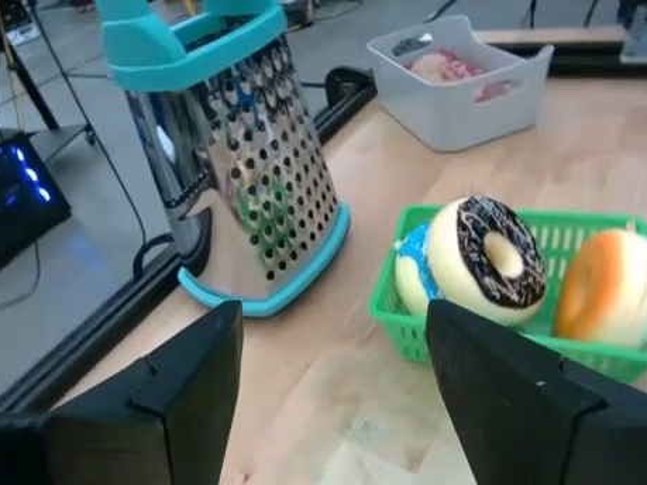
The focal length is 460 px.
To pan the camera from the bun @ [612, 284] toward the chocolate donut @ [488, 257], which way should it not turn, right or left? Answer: right
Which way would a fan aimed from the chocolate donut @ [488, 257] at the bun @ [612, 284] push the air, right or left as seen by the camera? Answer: right
